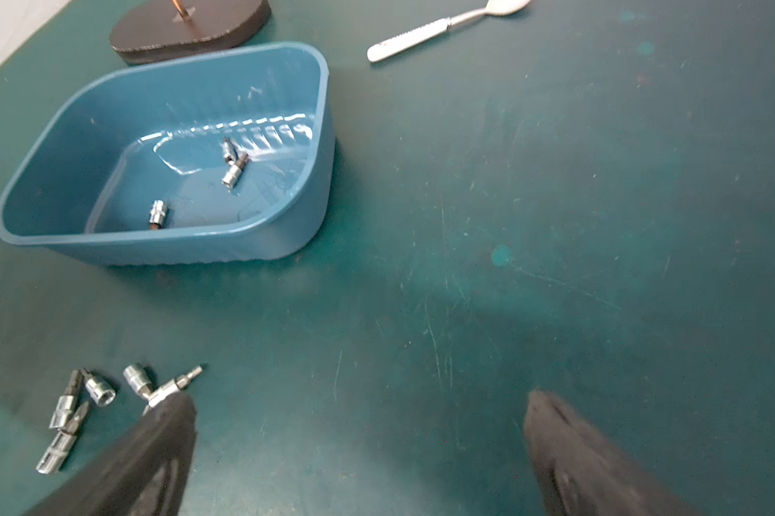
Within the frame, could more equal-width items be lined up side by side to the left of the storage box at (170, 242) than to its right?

no

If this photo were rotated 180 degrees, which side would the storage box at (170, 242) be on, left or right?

right

